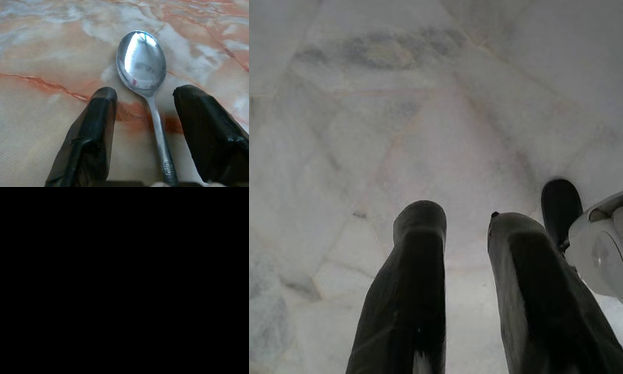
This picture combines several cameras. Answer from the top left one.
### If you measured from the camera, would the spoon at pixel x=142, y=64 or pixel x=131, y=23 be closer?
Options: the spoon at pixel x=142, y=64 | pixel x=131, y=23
the spoon at pixel x=142, y=64

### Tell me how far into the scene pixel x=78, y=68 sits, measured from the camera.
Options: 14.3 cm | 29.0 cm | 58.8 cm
14.3 cm

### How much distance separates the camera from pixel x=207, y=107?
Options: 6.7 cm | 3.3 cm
6.7 cm

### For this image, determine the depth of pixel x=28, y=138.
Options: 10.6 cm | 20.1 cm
10.6 cm

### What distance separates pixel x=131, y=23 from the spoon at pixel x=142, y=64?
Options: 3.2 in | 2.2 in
3.2 in

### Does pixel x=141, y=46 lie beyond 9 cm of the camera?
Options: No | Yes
Yes

